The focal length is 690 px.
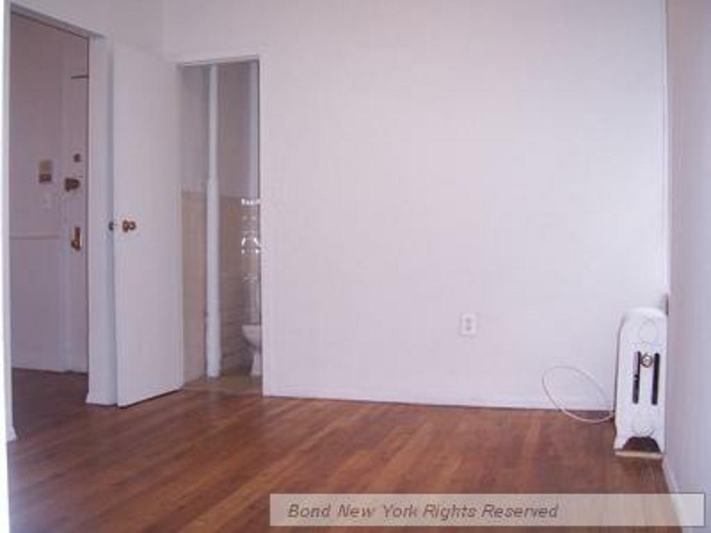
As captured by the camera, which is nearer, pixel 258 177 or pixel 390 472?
pixel 390 472

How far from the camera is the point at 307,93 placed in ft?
13.3

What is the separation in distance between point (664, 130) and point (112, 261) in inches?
119

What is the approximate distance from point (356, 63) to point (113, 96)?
1.36 m

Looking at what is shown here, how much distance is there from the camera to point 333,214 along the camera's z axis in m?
4.01

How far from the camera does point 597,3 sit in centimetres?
360

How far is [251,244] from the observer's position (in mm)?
5152

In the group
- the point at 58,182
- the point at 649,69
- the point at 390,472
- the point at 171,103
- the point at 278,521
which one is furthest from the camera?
the point at 58,182

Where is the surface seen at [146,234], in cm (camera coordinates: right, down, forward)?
(-120, -19, 398)

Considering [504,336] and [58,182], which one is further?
[58,182]

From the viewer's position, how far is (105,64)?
12.5 feet

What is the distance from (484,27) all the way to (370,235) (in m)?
1.30

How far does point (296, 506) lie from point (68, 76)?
3.83 metres

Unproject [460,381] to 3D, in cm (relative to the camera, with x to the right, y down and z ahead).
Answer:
(58, 63, 381)

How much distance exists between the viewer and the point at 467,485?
98.3 inches

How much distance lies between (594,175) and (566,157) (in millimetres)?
174

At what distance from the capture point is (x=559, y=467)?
271 centimetres

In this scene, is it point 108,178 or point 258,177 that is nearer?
point 108,178

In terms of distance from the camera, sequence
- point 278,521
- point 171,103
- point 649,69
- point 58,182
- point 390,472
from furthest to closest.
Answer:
point 58,182
point 171,103
point 649,69
point 390,472
point 278,521

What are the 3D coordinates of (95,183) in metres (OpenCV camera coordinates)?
(-1.43, -0.46, 3.82)

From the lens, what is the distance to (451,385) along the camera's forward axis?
12.5 feet

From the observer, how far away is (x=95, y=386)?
3.88 meters

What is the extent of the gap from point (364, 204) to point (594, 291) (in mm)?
1331
